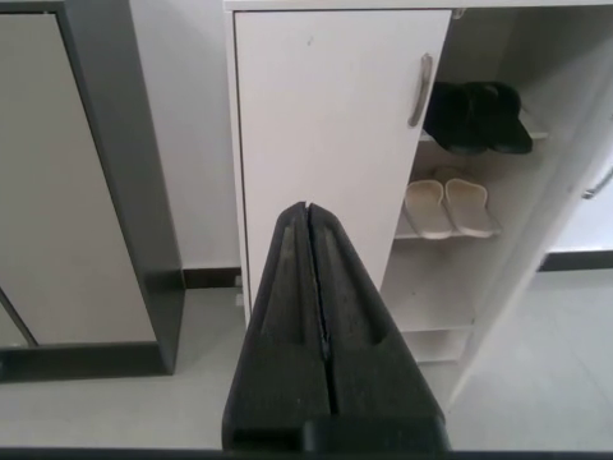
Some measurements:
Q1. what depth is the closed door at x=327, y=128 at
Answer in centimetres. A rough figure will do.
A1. Its depth is about 59 cm.

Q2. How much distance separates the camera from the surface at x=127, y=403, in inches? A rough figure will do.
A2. That's 37 in.

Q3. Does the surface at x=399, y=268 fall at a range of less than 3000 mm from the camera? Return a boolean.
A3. True

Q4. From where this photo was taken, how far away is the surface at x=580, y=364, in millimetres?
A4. I'd estimate 1123 mm.

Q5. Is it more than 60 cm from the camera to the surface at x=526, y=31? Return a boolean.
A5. True

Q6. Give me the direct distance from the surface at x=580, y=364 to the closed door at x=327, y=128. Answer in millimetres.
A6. Around 977 mm.

